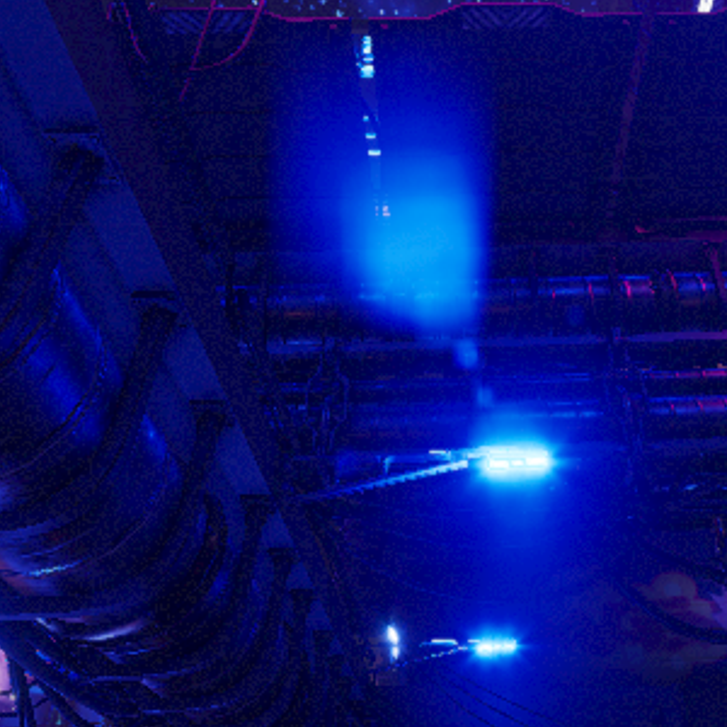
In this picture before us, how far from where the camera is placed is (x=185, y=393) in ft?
24.5

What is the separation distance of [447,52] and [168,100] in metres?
6.30

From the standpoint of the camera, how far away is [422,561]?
2531 cm

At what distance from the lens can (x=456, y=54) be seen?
12063 mm

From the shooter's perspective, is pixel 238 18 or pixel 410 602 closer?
pixel 238 18

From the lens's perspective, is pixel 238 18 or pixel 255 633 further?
pixel 238 18

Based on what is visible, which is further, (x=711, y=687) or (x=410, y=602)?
(x=410, y=602)

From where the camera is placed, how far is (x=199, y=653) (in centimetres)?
825

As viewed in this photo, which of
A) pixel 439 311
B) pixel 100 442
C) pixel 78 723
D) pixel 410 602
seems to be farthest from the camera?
pixel 410 602

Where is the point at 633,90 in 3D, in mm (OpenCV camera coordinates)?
(14791, -14761, 40470)

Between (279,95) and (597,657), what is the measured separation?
18817 mm

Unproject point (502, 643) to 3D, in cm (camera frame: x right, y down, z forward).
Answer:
(292, 571, 1546)

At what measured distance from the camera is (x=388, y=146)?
13.6 metres

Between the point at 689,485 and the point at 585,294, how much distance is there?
1445cm

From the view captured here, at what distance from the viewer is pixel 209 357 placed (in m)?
7.03

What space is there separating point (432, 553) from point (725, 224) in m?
15.1

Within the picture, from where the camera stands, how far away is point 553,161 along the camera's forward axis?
1356 cm

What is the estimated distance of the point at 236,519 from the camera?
9846mm

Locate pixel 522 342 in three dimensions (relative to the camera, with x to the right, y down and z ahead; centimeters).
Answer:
(285, -36, 1330)

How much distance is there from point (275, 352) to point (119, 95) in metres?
8.55

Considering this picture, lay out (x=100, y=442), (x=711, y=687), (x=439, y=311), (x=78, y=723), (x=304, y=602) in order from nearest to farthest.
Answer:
(x=100, y=442) → (x=78, y=723) → (x=304, y=602) → (x=439, y=311) → (x=711, y=687)

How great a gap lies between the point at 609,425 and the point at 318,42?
7.55 metres

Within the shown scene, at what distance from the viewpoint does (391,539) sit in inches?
1117
